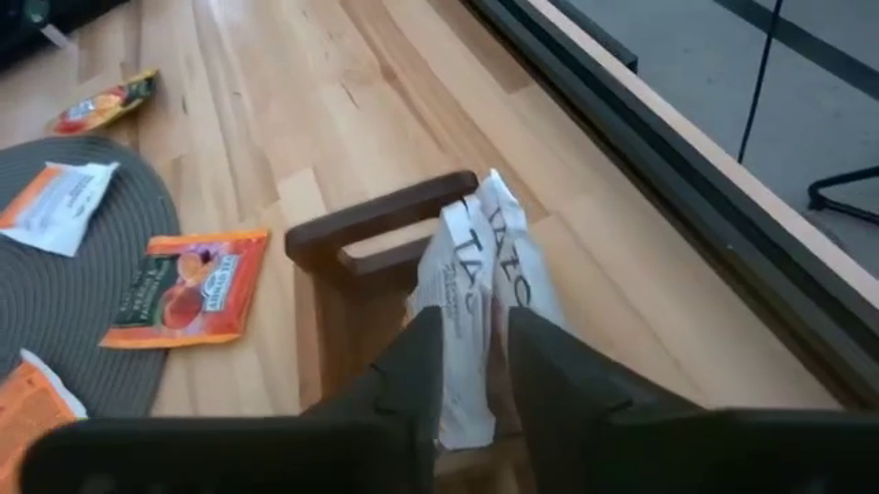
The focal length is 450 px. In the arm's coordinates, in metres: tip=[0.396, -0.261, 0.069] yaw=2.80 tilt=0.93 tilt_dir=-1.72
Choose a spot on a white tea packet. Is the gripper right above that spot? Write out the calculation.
White tea packet: pixel (456, 262)
Spot straight below the gripper: (481, 332)
Error right in the image ≈ -0.006 m
Error up in the image ≈ 0.020 m
Image right, in the arm's axes = (cos(yaw), sin(yaw)) = (cos(2.80), sin(2.80)) = (-0.942, 0.335)
Image up, in the arm's axes = (-sin(yaw), cos(yaw)) = (-0.335, -0.942)
Move = error right · image right + error up · image up = -0.006 · (-0.942, 0.335) + 0.020 · (-0.335, -0.942) = (-0.001, -0.021) m
Goal = tip + move = (0.396, -0.261) + (-0.001, -0.021) = (0.395, -0.282) m
Length of the move = √((-0.001)² + (-0.021)²) = 0.021 m
Lined up (within 0.02 m)? 0.021 ≥ 0.02, so no
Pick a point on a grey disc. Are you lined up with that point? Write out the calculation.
Grey disc: pixel (62, 290)
Spot straight below the gripper: (481, 332)
Error right in the image ≈ -0.255 m
Error up in the image ≈ 0.074 m
Image right, in the arm's axes = (cos(yaw), sin(yaw)) = (cos(2.80), sin(2.80)) = (-0.942, 0.335)
Image up, in the arm's axes = (-sin(yaw), cos(yaw)) = (-0.335, -0.942)
Move = error right · image right + error up · image up = -0.255 · (-0.942, 0.335) + 0.074 · (-0.335, -0.942) = (0.215, -0.155) m
Goal = tip + move = (0.396, -0.261) + (0.215, -0.155) = (0.611, -0.416) m
Length of the move = √(0.215² + (-0.155)²) = 0.265 m
Lined up (within 0.02 m)? 0.265 ≥ 0.02, so no
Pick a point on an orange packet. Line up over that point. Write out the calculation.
Orange packet: pixel (41, 406)
Spot straight below the gripper: (481, 332)
Error right in the image ≈ -0.228 m
Error up in the image ≈ 0.006 m, after correcting for the viewing angle (in raw pixels, the point is below the landing spot)
Image right, in the arm's axes = (cos(yaw), sin(yaw)) = (cos(2.80), sin(2.80)) = (-0.942, 0.335)
Image up, in the arm's axes = (-sin(yaw), cos(yaw)) = (-0.335, -0.942)
Move = error right · image right + error up · image up = -0.228 · (-0.942, 0.335) + 0.006 · (-0.335, -0.942) = (0.213, -0.082) m
Goal = tip + move = (0.396, -0.261) + (0.213, -0.082) = (0.609, -0.343) m
Length of the move = √(0.213² + (-0.082)²) = 0.228 m
Lined up already (within 0.02 m)? 0.228 ≥ 0.02, so no
